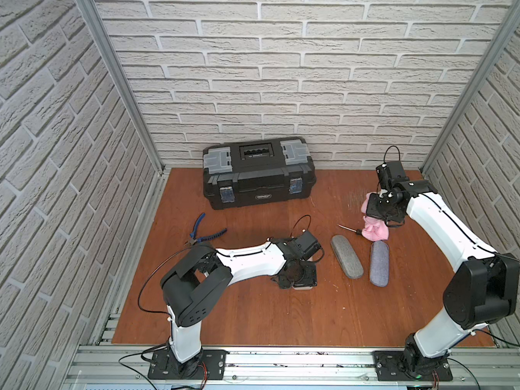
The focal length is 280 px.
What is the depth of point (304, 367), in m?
0.769
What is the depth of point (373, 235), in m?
0.879
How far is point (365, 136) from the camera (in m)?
1.149
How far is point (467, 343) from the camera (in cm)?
80.1
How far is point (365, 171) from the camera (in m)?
1.232
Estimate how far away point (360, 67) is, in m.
0.924
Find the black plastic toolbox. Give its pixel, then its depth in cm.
(256, 172), 97.4 cm
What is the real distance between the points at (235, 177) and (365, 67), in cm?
57.1
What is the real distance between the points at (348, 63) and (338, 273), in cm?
69.3
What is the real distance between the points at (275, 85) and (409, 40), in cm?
44.0
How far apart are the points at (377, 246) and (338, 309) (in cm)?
25.3
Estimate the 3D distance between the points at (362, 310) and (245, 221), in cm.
50.2
